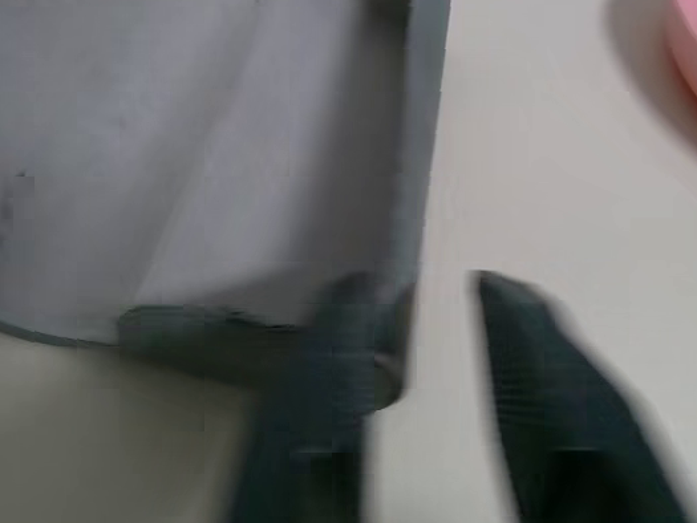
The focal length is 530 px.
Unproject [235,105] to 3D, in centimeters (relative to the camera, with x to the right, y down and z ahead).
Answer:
(-3.2, -4.4, 14.8)

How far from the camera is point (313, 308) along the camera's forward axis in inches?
3.32

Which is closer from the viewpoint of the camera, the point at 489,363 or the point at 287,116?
the point at 489,363

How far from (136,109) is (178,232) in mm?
39

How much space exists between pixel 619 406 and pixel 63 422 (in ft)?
0.325

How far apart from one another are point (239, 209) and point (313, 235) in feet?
0.065

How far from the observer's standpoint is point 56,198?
122mm

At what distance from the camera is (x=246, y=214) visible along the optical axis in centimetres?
13.2

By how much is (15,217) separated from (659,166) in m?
0.204

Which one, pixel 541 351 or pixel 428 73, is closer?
pixel 541 351

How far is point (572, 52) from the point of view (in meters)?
0.217

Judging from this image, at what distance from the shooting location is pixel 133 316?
10.6 centimetres

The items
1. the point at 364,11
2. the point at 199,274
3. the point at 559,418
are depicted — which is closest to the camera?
the point at 559,418

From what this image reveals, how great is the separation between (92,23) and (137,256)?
0.070 meters

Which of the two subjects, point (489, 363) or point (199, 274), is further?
point (199, 274)

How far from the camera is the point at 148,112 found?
139 millimetres

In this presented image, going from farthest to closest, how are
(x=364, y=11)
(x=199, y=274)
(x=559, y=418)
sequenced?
1. (x=364, y=11)
2. (x=199, y=274)
3. (x=559, y=418)

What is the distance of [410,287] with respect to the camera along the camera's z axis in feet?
0.318

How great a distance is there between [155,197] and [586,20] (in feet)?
0.698

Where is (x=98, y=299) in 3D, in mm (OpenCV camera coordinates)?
(-53, 8, 115)

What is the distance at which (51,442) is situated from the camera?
103 mm

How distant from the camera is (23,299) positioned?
11.2cm

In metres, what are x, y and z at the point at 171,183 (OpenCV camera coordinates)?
(-0.044, -0.019, 0.132)
